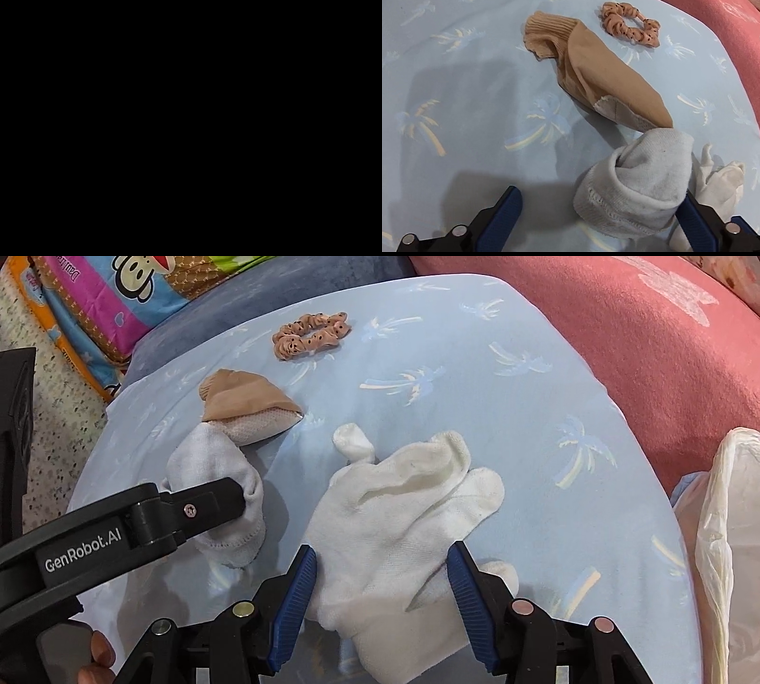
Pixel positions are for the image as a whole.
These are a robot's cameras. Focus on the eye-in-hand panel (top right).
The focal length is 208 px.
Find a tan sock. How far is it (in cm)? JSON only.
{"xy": [592, 71], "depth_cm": 13.3}
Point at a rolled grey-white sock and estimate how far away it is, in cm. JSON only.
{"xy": [636, 189], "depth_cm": 8.9}
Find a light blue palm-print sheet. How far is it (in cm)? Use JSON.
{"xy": [423, 78], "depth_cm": 11.8}
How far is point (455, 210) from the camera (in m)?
0.096
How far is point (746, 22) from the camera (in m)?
0.339
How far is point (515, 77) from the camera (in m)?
0.145
